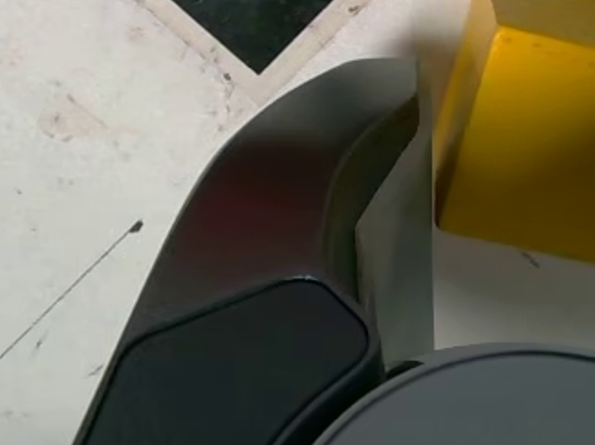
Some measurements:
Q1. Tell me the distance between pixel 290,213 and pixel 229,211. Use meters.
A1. 0.008 m.

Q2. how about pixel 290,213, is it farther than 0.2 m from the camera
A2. No.

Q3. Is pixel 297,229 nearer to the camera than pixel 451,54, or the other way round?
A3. Pixel 297,229.

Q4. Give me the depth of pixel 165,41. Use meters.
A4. 0.162 m.

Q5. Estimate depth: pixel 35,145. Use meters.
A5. 0.181 m.

